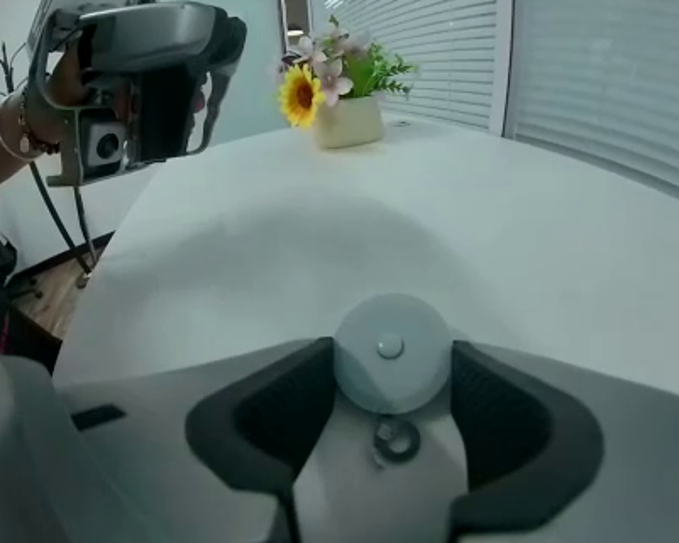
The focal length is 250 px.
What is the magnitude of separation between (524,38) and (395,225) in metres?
0.413

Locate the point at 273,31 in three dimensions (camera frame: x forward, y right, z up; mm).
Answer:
(1444, -609, 1787)

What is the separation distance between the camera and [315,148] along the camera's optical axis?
0.390 metres

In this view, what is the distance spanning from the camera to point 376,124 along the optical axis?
36.5 centimetres

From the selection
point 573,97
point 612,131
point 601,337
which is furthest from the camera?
point 573,97

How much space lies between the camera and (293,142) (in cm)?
44.7

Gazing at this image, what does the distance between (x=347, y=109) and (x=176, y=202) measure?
26.9 cm

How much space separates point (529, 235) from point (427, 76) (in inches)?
21.08

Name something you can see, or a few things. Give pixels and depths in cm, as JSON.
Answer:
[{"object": "tape measure", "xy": [393, 372], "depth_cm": 9.8}]

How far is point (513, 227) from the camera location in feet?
0.535

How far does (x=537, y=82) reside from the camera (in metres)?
0.254

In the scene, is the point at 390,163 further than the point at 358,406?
Yes

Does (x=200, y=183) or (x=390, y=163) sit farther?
(x=200, y=183)

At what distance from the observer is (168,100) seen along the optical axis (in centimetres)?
12.8

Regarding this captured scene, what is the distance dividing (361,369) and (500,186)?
0.224 metres

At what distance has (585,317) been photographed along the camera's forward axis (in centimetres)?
9.9

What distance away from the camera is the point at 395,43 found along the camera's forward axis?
0.501 meters

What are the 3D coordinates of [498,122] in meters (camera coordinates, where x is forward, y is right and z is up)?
(0.347, 0.282, 0.264)
